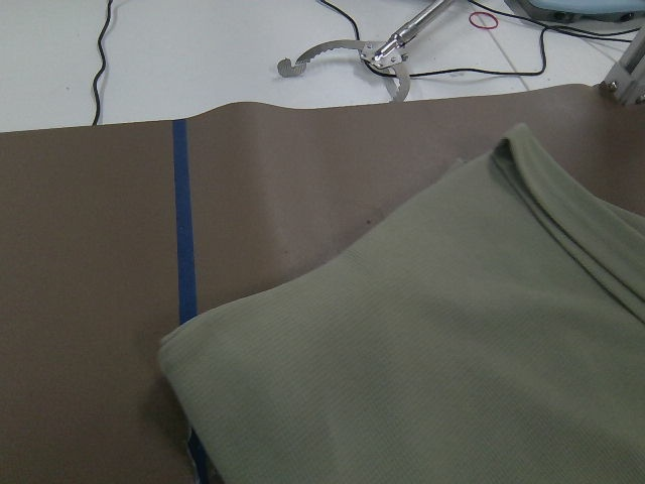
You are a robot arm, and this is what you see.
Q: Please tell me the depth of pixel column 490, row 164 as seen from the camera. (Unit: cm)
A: 35.5 cm
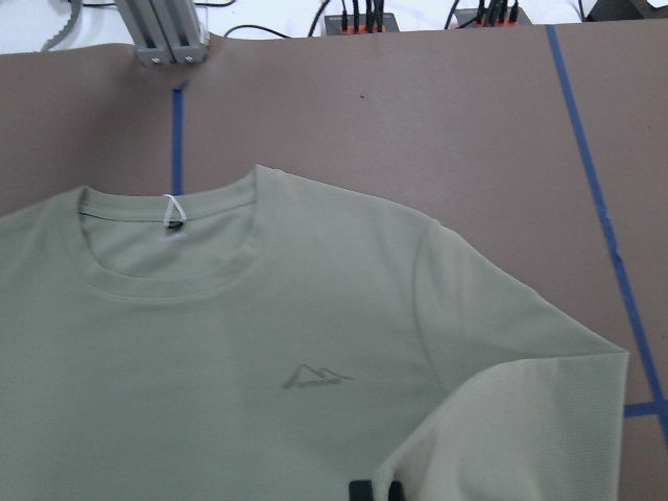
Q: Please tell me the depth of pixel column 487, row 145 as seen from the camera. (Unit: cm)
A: 47.9 cm
